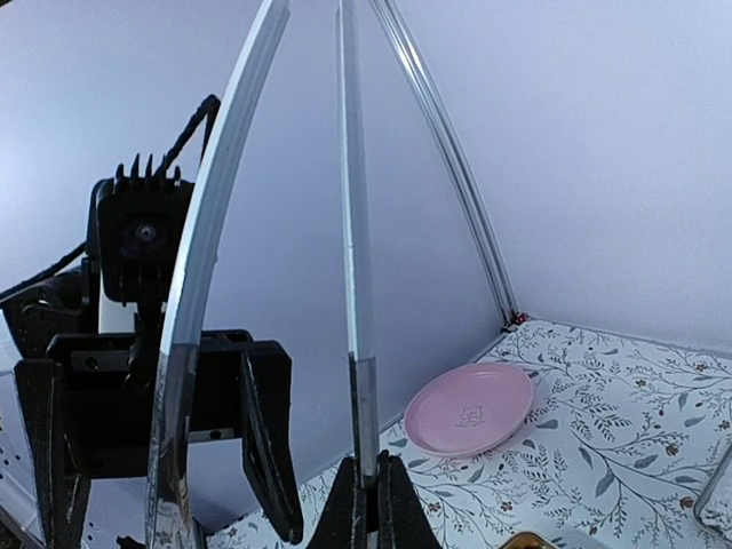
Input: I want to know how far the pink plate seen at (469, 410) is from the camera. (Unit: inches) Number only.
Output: 21.6
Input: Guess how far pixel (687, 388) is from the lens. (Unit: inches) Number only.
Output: 14.4
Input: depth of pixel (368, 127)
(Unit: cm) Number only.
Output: 63.7
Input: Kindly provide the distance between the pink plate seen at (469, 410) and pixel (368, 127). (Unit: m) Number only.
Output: 0.487
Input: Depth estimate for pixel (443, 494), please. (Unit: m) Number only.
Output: 0.425
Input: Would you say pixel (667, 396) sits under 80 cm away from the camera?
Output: yes
